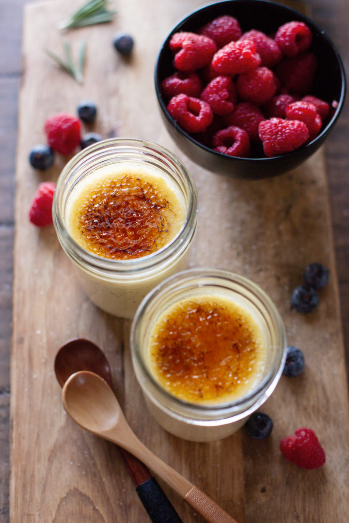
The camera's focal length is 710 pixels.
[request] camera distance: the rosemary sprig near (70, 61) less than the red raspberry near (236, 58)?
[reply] No
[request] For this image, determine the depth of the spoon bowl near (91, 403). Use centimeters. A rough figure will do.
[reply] 41 cm
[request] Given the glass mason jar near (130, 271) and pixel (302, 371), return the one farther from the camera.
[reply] Pixel (302, 371)
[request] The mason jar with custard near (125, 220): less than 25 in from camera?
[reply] Yes
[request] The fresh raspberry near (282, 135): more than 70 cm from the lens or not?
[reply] No
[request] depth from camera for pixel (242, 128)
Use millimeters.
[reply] 421 mm
